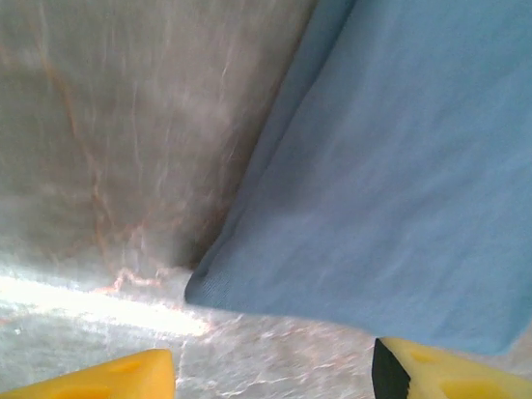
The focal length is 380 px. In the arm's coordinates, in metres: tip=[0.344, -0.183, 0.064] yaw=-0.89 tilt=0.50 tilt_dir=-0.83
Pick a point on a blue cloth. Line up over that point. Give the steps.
Blue cloth: pixel (408, 204)
Spot straight below the gripper: (214, 279)
Offset right in the picture ≈ 0.087 m
Offset up in the picture ≈ 0.008 m
Picture right, in the arm's axes = (cos(yaw), sin(yaw)) = (cos(-0.89), sin(-0.89)) = (0.629, -0.777)
Picture up, in the arm's axes = (-sin(yaw), cos(yaw)) = (0.777, 0.629)
Move = offset right × picture right + offset up × picture up = 0.087 × (0.629, -0.777) + 0.008 × (0.777, 0.629) = (0.061, -0.063) m
New position = tip + move = (0.344, -0.183) + (0.061, -0.063) = (0.405, -0.246) m
Length of the move = √(0.061² + (-0.063)²) = 0.088 m
Already lined up (within 0.02 m)? 0.088 ≥ 0.02, so no
